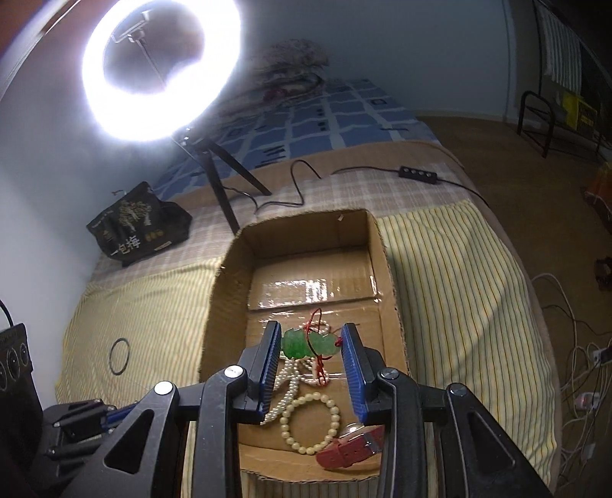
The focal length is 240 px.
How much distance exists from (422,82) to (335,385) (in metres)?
1.730

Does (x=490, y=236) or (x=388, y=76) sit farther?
(x=388, y=76)

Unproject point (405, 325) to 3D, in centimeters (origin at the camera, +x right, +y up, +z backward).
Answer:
(10.2, -6.2, -22.5)

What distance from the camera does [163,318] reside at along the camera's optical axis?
1.042 feet

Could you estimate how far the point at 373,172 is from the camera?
395mm

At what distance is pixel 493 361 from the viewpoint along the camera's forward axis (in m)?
0.172

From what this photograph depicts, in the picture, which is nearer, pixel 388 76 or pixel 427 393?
pixel 427 393

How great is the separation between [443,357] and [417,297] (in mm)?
74

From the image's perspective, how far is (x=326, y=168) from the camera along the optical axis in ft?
1.435

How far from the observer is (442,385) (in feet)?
0.586

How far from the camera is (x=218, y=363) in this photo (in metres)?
0.210

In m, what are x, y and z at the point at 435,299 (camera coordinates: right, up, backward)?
(0.139, -0.036, -0.230)

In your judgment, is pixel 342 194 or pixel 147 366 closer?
pixel 147 366

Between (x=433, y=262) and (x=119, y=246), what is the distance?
59.5 centimetres

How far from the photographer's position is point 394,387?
0.070 m

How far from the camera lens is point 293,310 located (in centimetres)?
26.7

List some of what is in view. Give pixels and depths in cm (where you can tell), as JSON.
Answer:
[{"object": "lit ring light", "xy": [160, 69]}, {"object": "necklace", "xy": [294, 383]}, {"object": "tripod", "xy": [217, 183], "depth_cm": 34.6}, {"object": "box", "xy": [226, 276], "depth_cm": 25.8}, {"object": "green jade pendant", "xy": [310, 343], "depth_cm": 12.8}, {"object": "dark printed bag", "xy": [138, 226], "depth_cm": 38.1}]

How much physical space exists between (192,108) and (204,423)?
1.185ft
